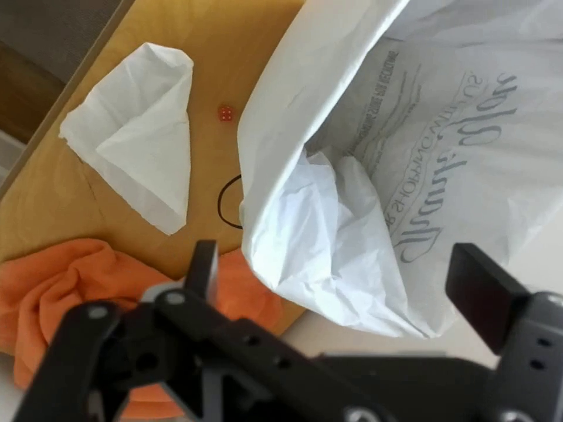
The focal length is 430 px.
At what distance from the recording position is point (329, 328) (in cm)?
71.4

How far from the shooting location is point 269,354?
86mm

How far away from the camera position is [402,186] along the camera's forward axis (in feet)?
1.553

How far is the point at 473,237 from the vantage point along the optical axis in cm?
39.3

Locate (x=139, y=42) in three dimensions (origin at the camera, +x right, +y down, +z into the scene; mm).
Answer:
(-161, -192, 481)

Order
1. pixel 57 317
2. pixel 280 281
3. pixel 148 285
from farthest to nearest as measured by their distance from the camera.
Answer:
pixel 148 285 → pixel 57 317 → pixel 280 281

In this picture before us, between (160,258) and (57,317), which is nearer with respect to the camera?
(57,317)

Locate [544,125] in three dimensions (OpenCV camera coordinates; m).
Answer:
(0.214, -0.070, 0.368)

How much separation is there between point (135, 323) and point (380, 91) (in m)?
0.474

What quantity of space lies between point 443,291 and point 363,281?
0.237ft

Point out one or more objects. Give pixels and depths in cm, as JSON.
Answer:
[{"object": "small red die", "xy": [225, 112], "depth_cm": 54.1}]

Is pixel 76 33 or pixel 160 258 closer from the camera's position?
pixel 160 258

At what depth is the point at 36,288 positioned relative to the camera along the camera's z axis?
538 mm

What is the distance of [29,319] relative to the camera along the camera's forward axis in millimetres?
530

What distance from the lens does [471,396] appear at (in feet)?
0.282

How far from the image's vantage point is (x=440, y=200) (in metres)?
0.428

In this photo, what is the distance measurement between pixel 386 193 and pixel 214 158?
0.228 metres

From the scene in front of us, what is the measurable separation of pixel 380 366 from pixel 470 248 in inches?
3.05
